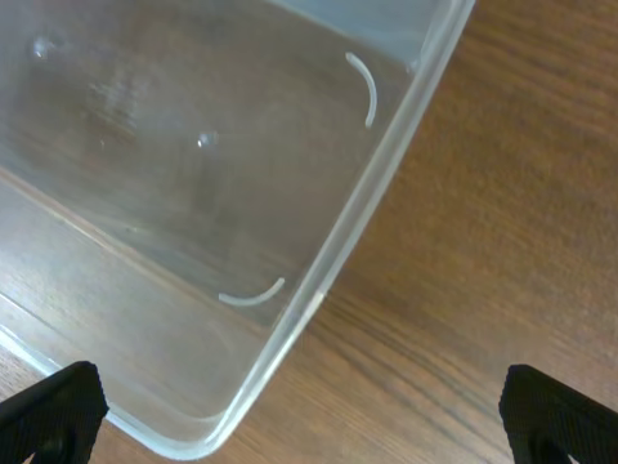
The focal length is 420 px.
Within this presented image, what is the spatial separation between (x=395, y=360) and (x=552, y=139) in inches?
5.26

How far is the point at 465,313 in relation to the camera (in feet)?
0.70

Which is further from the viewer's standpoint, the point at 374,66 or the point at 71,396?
the point at 374,66

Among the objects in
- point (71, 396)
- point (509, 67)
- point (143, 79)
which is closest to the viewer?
point (71, 396)

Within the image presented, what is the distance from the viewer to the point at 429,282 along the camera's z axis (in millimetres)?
215

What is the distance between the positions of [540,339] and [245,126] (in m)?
0.19

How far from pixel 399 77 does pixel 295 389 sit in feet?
0.57

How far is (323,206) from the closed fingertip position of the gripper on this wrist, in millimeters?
136

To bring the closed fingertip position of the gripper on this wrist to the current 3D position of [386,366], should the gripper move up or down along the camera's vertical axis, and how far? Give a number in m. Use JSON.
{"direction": "down", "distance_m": 0.036}

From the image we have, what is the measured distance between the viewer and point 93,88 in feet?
0.79

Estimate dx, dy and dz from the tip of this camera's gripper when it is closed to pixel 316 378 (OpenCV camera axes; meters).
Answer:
(0.007, 0.044, 0.131)

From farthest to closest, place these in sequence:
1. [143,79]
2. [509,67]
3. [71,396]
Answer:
1. [143,79]
2. [509,67]
3. [71,396]

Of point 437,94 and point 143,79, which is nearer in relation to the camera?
point 437,94

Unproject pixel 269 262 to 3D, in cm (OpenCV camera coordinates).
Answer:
(-2.2, 1.6, 22.8)

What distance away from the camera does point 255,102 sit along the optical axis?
0.743 ft

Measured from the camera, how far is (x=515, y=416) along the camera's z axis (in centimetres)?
9.1

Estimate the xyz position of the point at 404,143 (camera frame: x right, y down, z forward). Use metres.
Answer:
(0.049, -0.045, 0.215)

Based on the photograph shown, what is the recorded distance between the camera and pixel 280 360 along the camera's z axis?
229mm

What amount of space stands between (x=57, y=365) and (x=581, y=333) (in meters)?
0.29

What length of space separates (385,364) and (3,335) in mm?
238

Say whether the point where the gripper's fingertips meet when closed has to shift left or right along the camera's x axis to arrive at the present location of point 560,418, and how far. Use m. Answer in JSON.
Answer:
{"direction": "right", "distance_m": 0.048}

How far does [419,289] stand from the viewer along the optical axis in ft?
0.71

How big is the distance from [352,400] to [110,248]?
0.16 metres

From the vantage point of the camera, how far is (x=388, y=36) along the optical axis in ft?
0.70

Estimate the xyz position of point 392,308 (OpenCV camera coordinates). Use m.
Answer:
(0.043, 0.040, 0.218)

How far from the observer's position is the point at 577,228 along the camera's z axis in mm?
203

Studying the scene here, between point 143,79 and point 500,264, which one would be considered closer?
point 500,264
